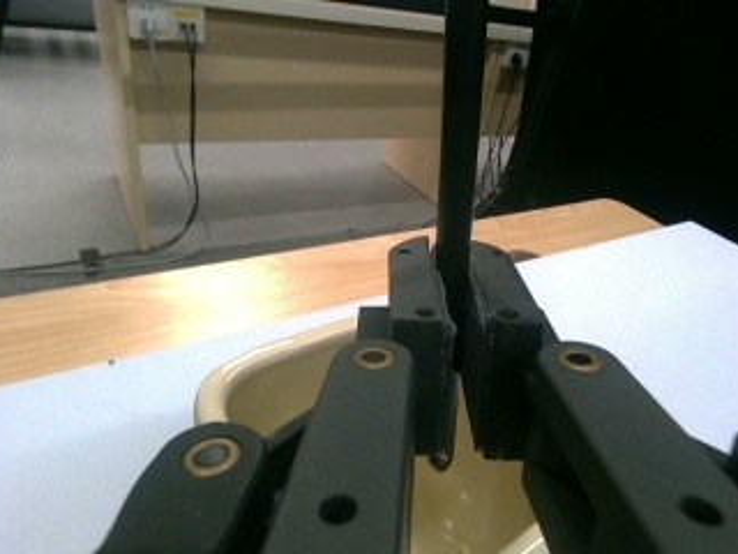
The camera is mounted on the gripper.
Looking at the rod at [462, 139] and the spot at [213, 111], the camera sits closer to the rod at [462, 139].
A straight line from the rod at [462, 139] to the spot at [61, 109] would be 9 ft long.
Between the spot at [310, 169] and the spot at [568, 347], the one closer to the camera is the spot at [568, 347].
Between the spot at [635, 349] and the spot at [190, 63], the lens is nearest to the spot at [635, 349].
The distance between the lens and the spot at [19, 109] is 8 ft.
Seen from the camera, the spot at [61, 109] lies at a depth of 8 ft.
